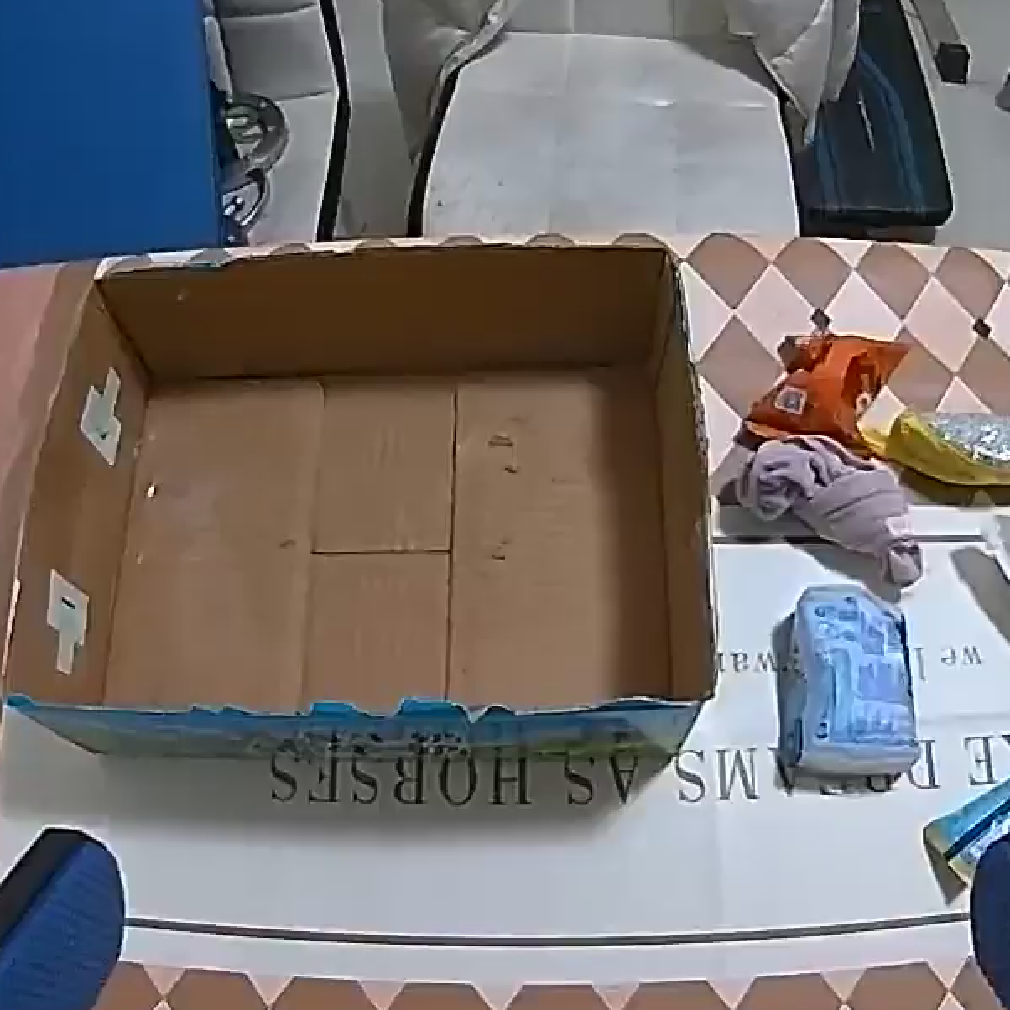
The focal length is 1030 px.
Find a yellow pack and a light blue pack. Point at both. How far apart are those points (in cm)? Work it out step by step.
Yellow pack: pixel (977, 448), depth ≈ 55.3 cm
Light blue pack: pixel (851, 683), depth ≈ 49.6 cm
Offset in the image plane ≈ 15.5 cm
Depth offset = 55.3 - 49.6 = 5.7 cm
Total distance = sqrt(offset in the image plane^2 + depth offset^2) = sqrt(15.5^2 + 5.7^2) = 16.5 cm
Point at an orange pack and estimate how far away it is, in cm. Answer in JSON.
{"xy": [821, 386], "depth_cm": 56.6}
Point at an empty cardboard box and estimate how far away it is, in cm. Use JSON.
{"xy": [373, 504], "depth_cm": 57.0}
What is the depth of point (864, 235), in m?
1.548
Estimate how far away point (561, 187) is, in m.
1.063
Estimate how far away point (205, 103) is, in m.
0.955
